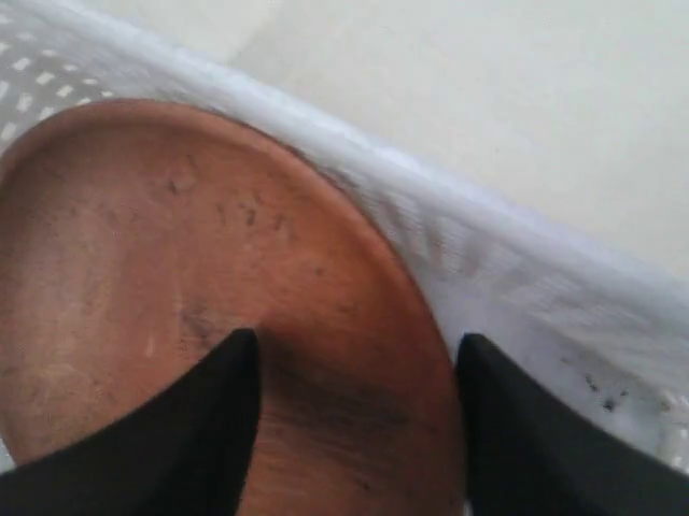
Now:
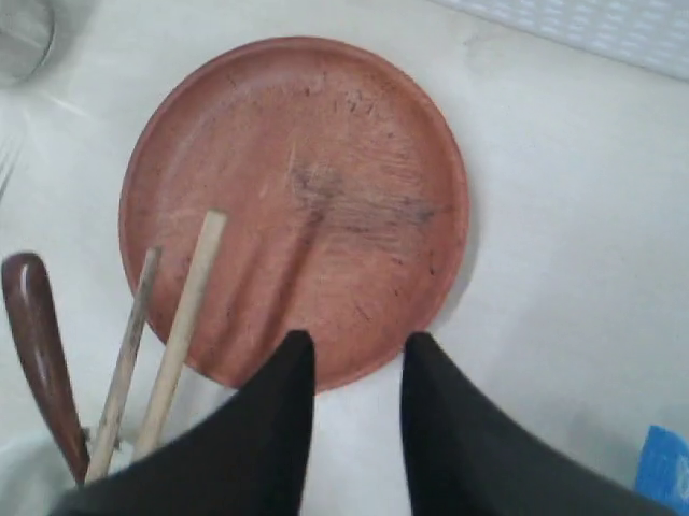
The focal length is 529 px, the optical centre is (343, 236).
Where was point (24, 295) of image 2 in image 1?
out of view
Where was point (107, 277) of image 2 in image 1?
out of view
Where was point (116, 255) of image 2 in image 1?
out of view
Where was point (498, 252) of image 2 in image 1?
out of view
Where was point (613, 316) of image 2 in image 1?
out of view
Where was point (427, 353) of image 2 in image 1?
on the gripper
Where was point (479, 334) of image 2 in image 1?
out of view
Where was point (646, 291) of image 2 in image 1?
out of view
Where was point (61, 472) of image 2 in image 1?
out of view
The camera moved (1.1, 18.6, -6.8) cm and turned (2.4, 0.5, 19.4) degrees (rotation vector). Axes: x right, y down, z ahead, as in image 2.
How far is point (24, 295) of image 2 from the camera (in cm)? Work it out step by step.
In image 1: out of view, so can't triangulate
Depth: about 16.7 cm
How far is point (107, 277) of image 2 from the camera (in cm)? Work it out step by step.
In image 1: out of view, so can't triangulate
Depth: about 25.3 cm
